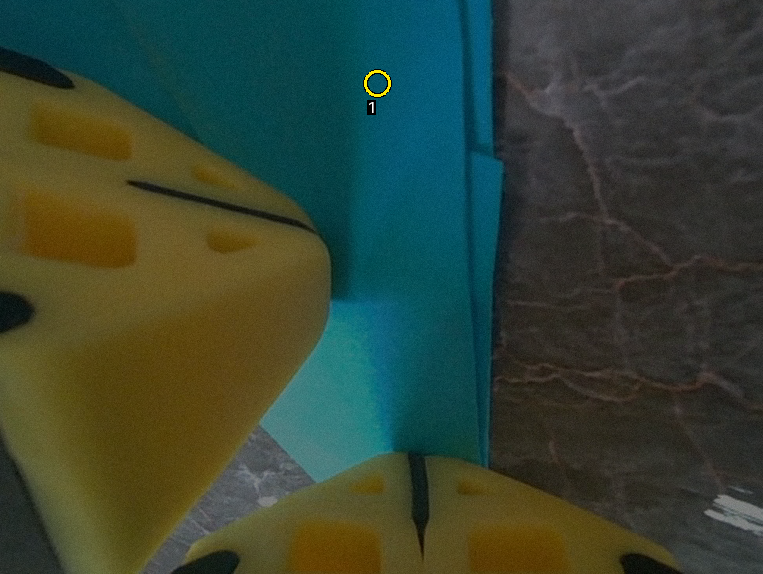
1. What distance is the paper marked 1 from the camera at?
2 inches
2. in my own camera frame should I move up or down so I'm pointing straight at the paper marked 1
up
